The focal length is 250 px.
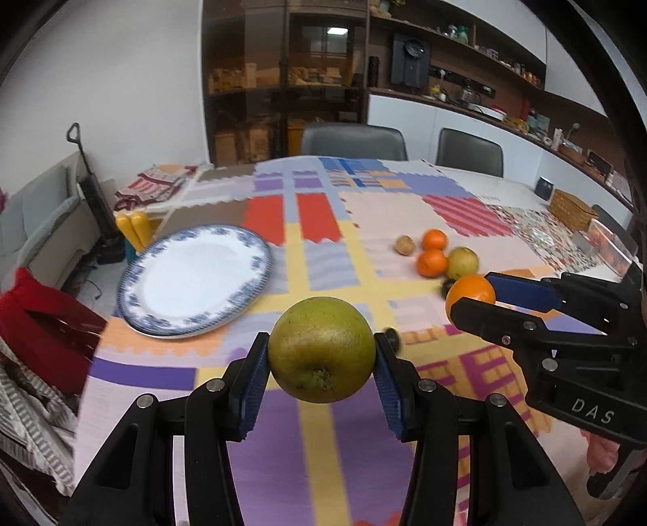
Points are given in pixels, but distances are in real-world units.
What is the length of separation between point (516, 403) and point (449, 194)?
20.12 inches

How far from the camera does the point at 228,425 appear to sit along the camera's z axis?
6.3 centimetres

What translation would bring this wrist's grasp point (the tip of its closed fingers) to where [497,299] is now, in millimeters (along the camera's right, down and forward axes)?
(122, -18, 10)

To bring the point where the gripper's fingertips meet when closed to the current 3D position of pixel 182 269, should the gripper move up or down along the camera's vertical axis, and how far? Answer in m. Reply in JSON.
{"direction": "up", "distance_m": 0.042}

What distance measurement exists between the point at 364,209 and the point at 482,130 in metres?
1.340

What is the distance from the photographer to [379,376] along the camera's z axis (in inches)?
3.89

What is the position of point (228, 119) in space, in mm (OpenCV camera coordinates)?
(-506, -857, 1102)

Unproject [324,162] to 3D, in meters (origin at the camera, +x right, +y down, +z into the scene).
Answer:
(0.011, -0.327, 0.666)

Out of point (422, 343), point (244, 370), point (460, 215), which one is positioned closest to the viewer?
point (244, 370)

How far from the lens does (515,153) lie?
1.182 metres

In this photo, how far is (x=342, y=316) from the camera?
101 mm

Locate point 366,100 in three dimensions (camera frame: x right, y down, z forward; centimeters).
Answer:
(22.8, -86.5, 99.9)

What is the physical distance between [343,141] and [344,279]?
23.51 inches

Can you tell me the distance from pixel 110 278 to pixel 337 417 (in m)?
1.853

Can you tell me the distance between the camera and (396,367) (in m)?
0.088

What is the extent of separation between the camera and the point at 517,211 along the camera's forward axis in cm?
53.5

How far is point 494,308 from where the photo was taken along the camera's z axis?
0.350 feet

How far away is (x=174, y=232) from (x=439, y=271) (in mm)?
397

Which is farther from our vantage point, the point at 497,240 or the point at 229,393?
the point at 497,240

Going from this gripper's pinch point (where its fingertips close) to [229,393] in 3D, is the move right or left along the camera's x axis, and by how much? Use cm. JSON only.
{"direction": "left", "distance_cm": 3.0}

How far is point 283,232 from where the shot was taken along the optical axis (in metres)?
0.375

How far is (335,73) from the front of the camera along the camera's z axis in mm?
1022

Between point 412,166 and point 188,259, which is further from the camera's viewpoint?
point 412,166

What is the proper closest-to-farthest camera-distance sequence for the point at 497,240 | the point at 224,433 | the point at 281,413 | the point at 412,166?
the point at 224,433, the point at 281,413, the point at 497,240, the point at 412,166

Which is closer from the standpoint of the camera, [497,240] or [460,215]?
[497,240]

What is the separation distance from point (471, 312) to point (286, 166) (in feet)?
2.064

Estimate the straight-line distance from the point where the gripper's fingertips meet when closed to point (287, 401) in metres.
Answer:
0.095
